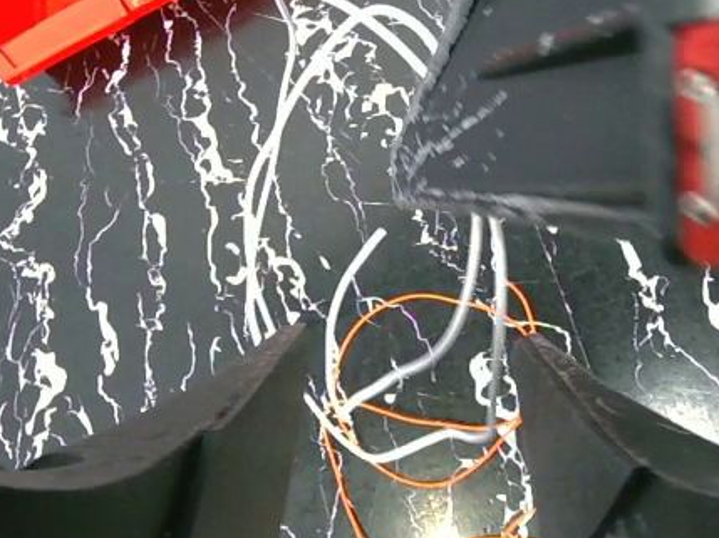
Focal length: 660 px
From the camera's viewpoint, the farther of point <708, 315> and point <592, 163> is point <708, 315>.
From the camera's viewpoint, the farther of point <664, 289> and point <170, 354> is point <170, 354>.
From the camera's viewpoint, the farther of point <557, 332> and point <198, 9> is point <198, 9>.
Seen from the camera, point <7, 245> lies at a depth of 0.524m.
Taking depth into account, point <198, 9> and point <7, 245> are 0.233m apart.
